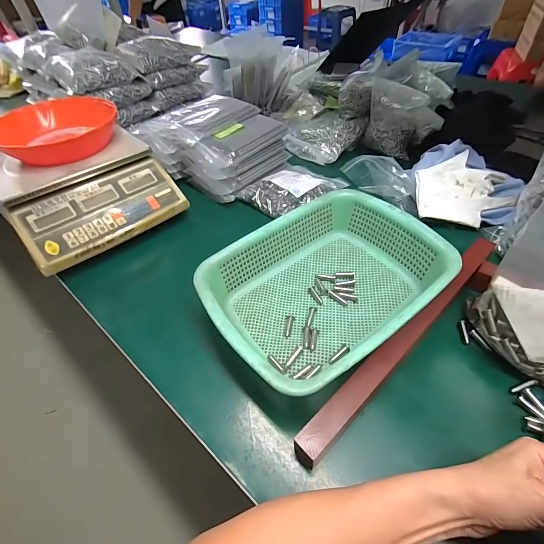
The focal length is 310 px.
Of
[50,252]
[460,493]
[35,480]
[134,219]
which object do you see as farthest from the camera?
[35,480]

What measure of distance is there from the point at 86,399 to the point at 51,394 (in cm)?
22.1

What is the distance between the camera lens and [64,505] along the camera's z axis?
140.2cm

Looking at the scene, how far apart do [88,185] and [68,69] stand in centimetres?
40.0

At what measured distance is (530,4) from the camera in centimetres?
172.6

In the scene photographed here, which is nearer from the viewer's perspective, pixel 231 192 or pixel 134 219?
pixel 134 219

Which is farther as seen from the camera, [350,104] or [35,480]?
[35,480]

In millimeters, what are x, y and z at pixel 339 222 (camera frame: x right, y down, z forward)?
(110, -81, 507)

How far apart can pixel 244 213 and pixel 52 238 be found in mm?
323

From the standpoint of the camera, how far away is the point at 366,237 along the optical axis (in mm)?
496

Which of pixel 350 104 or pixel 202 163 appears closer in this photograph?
pixel 202 163

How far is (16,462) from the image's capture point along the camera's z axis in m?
1.373

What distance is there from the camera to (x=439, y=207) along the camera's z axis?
1.740 feet

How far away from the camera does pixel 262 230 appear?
0.439 meters

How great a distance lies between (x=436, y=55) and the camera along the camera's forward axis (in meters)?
2.155

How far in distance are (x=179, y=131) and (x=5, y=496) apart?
1667mm

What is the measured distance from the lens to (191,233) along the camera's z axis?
1.952ft

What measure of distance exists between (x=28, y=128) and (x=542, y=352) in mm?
849

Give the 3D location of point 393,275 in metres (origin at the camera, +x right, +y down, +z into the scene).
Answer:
(0.180, 0.005, 0.459)

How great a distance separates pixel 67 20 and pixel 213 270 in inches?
33.59

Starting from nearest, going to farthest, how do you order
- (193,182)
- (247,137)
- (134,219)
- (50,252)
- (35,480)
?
(50,252), (134,219), (247,137), (193,182), (35,480)

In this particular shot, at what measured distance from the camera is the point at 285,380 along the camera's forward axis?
0.979 ft

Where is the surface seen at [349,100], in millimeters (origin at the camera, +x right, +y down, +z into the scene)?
(181, -400, 723)
